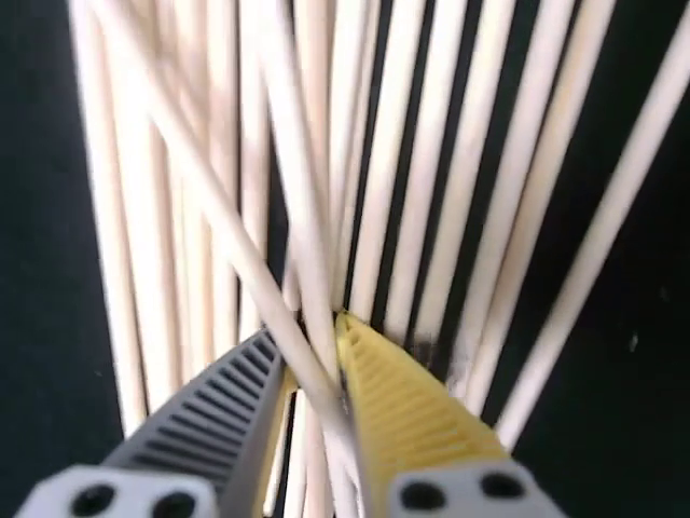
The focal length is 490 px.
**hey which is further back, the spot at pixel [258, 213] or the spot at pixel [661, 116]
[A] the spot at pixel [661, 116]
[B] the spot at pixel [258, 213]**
B

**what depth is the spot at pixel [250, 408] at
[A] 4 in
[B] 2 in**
A

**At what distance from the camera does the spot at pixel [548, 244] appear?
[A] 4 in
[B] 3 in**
A

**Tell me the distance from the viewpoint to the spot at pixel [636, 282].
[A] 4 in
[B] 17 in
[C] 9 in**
A

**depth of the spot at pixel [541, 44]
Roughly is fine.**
4 in.

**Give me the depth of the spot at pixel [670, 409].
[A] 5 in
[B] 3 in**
A

